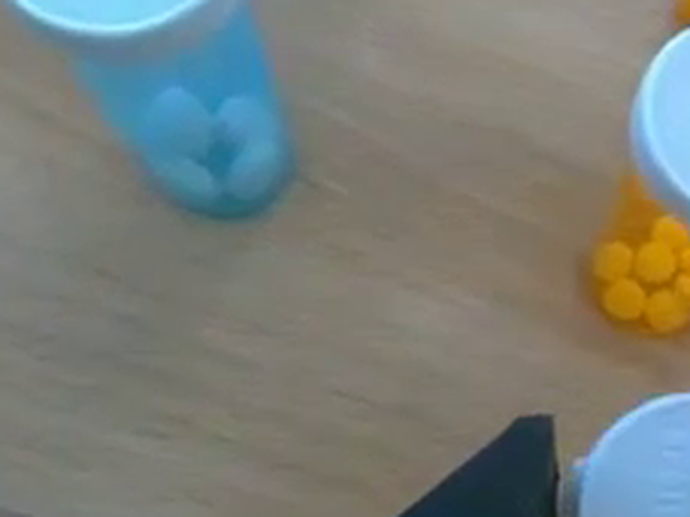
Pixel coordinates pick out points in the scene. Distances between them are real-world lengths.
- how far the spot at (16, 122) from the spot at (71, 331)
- Around 3.8 centimeters.
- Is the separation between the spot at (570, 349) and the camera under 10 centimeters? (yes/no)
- No.
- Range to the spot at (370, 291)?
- Estimated at 16.7 centimeters.
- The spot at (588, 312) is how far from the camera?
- I'd estimate 16.2 centimeters.
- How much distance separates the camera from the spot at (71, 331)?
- The camera is 16.9 centimeters from the spot at (71, 331).
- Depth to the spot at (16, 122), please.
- 18.2 centimeters, roughly.
